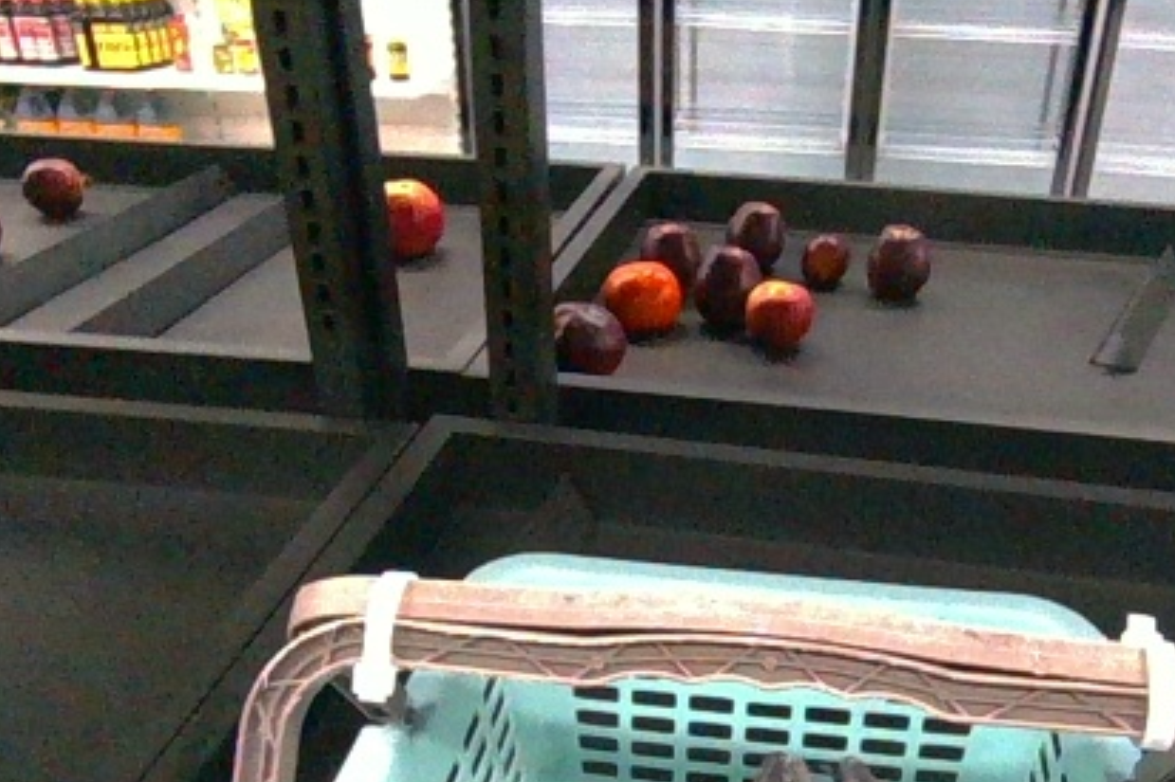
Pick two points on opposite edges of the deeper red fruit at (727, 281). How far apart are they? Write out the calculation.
True size ≈ 9.4 cm
Edge pixels: (711, 325), (740, 247)
Size in pixels = √((740 − 711)² + (325 − 247)²) = 83 px
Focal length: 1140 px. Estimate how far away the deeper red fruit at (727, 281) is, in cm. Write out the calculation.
Depth = focal length × true size / size in pixels = 1140 × 9.4 / 83 = 129.1 cm
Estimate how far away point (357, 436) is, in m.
0.927
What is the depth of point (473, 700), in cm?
48.2
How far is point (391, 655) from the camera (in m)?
0.305
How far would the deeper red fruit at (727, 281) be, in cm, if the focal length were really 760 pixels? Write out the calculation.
Depth = focal length × true size / size in pixels = 760 × 9.4 / 83 = 86.1 cm
